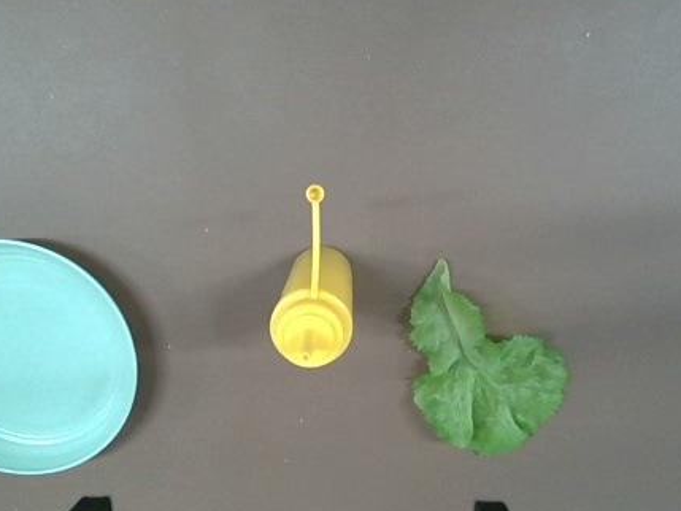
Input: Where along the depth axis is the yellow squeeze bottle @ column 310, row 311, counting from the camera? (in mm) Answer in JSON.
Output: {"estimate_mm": 338}
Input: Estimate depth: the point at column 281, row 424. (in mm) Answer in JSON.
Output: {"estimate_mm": 511}
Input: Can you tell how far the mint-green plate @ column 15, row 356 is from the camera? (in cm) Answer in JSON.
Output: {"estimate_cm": 49.7}
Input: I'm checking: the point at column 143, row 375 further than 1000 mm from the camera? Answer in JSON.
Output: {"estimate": false}
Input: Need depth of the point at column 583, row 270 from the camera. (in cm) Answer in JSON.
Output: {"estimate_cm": 48.3}
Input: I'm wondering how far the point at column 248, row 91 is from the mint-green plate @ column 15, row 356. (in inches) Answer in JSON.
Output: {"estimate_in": 11.3}
